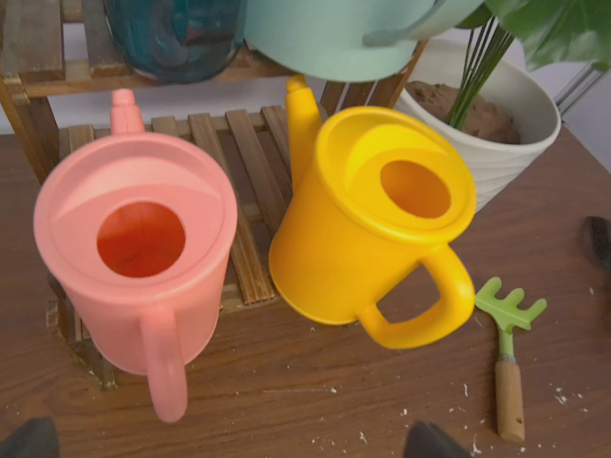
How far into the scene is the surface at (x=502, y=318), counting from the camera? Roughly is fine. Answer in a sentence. The estimated depth of the surface at (x=502, y=318) from the camera is 54cm.
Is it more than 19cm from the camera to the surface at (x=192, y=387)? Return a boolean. True
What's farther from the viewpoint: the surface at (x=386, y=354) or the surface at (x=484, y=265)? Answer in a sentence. When the surface at (x=386, y=354) and the surface at (x=484, y=265) are compared by camera distance, the farther is the surface at (x=484, y=265).
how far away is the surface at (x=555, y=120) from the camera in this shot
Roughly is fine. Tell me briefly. The surface at (x=555, y=120) is at a depth of 51cm.
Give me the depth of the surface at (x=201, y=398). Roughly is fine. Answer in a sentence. The camera sees the surface at (x=201, y=398) at a depth of 38cm.
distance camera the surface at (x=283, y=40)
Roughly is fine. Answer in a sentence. The range from the camera to the surface at (x=283, y=40) is 22cm.
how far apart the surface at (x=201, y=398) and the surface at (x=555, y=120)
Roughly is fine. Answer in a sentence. The distance of the surface at (x=201, y=398) from the surface at (x=555, y=120) is about 51cm.
